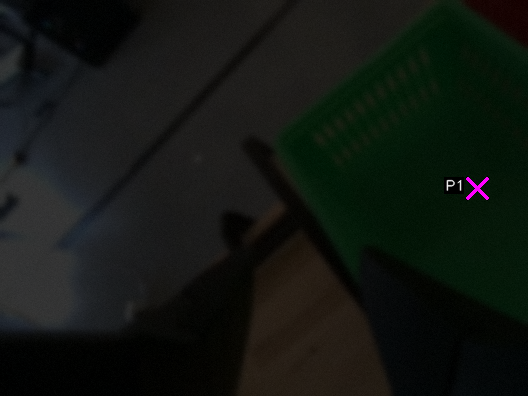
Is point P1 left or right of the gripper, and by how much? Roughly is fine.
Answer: 10 cm to the right
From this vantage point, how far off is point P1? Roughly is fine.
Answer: 19 cm
